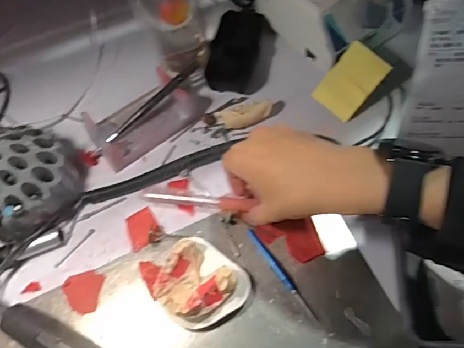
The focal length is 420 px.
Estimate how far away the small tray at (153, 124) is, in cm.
44.7
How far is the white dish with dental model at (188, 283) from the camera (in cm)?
35.8
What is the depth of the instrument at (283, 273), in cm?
37.3
